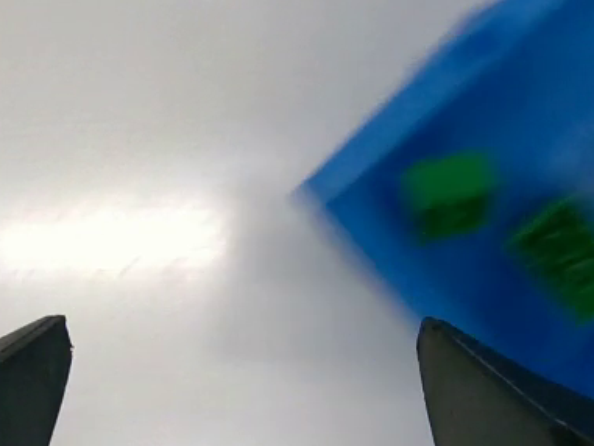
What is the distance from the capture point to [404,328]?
28.5 centimetres

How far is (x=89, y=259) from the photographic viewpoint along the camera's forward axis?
289mm

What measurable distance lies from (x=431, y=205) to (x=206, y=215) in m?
0.102

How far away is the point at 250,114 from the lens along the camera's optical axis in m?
0.283

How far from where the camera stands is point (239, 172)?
11.20 inches

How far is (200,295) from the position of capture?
0.288 metres

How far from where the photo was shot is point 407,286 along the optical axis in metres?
0.278

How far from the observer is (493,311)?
0.280 m

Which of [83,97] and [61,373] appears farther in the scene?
[83,97]

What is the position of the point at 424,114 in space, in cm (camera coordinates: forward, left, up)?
(26.7, -5.4, 4.6)

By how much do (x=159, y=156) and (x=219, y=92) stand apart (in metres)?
0.040

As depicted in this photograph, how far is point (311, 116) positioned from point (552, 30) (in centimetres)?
11.0

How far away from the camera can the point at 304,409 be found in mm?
289

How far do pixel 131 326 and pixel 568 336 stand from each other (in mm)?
202

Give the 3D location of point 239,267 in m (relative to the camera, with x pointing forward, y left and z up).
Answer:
(0.287, 0.027, -0.021)

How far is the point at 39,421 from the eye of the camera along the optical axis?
12.6 cm

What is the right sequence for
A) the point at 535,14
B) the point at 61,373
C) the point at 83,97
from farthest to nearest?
the point at 83,97 → the point at 535,14 → the point at 61,373

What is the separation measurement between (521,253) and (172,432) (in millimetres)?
183

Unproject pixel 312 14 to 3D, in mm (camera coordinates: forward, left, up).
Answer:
(280, -7, 93)

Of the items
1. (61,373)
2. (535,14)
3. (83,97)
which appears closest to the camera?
(61,373)

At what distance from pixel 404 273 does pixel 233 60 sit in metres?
0.125

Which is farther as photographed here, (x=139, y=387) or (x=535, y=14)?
(x=139, y=387)

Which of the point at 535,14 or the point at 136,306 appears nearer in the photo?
the point at 535,14
